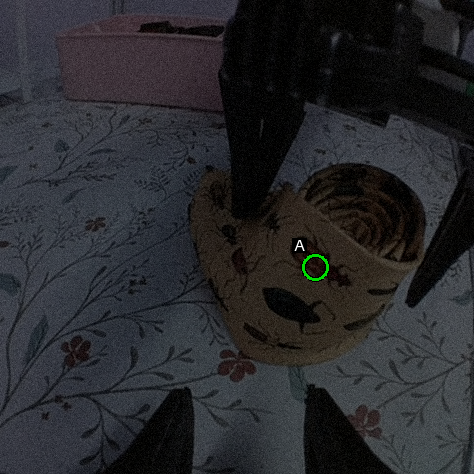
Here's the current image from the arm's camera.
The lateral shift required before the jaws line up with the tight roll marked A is 2.3 centimeters to the right.
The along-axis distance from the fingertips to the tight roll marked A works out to 3.8 centimeters.
